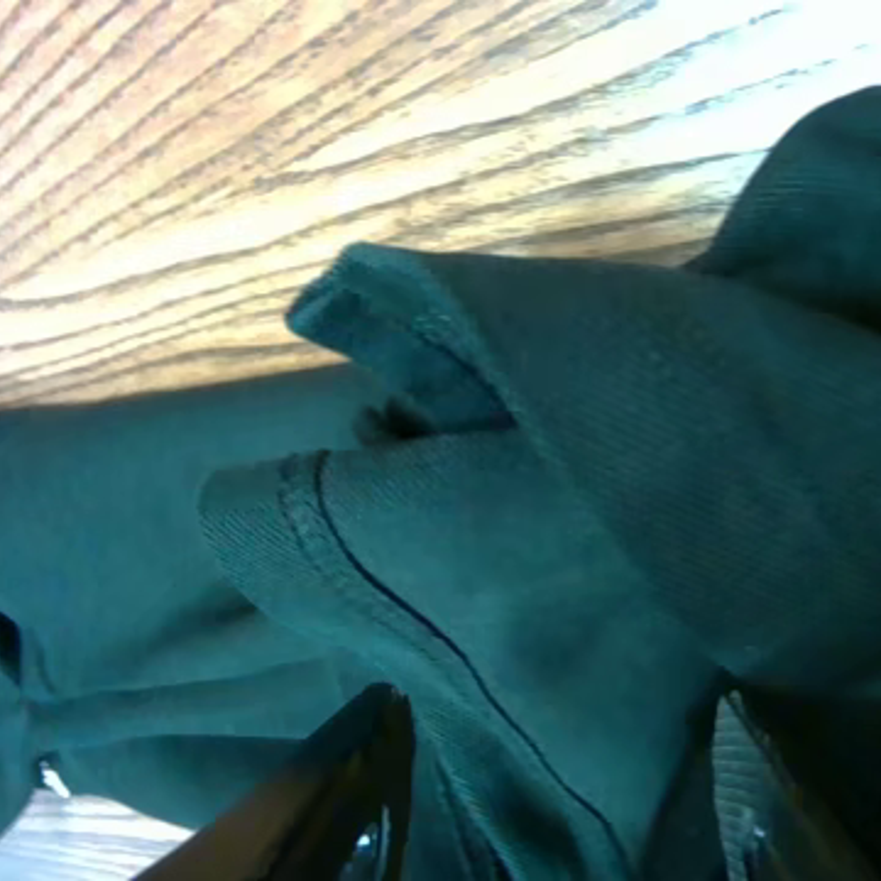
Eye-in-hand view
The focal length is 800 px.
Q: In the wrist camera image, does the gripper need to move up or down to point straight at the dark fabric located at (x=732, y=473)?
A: Up
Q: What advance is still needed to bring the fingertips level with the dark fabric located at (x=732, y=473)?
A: 1.1cm
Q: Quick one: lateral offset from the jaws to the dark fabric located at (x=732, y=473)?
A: 2.0cm to the right
